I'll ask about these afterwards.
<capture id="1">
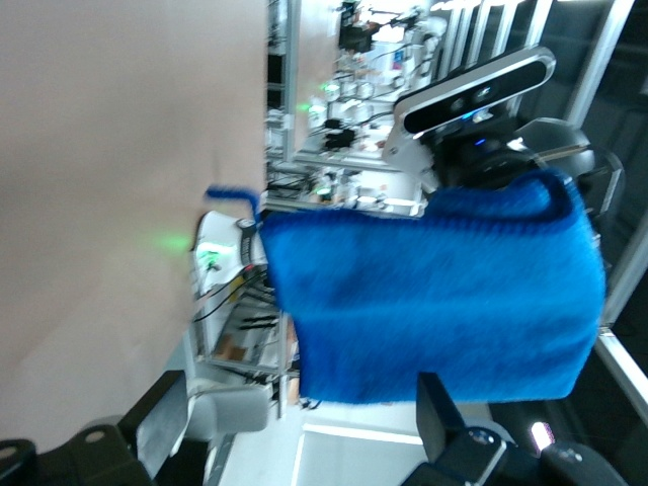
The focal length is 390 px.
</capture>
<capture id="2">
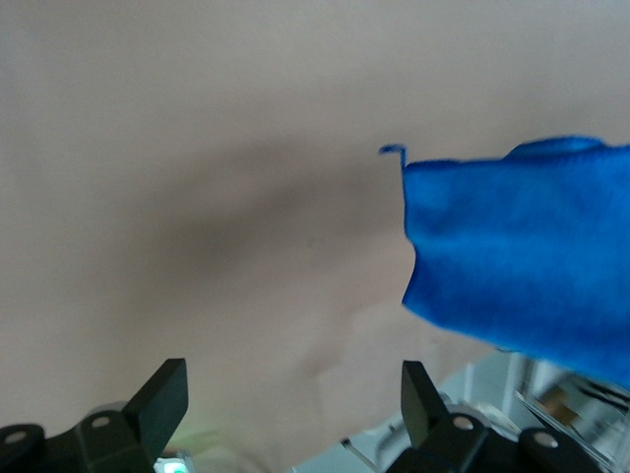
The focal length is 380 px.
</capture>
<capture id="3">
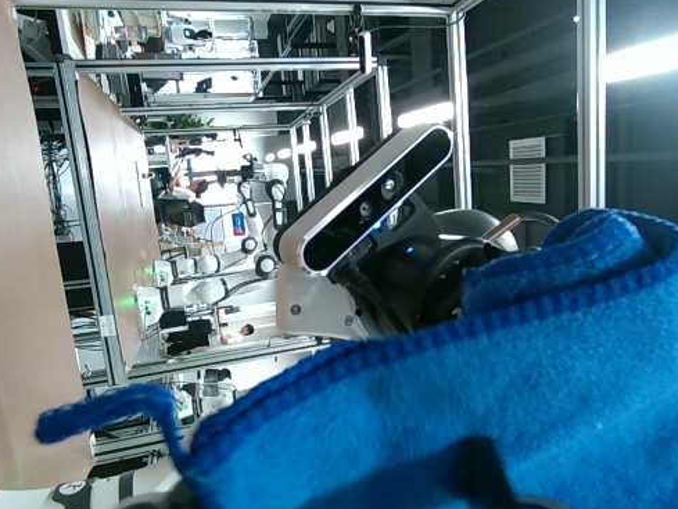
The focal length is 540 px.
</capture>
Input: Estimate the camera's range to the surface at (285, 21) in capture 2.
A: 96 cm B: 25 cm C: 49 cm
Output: C
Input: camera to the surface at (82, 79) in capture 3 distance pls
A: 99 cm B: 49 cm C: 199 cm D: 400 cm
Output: C
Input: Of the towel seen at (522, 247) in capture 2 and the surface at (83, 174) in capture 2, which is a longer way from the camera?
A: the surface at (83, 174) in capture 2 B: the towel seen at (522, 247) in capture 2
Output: A
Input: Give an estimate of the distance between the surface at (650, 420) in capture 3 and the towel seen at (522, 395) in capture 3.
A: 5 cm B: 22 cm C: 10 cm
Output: A
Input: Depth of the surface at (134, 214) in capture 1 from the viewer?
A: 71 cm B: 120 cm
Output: A
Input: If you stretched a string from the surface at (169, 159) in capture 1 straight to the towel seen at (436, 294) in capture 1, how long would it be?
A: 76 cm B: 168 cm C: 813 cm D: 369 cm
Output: A
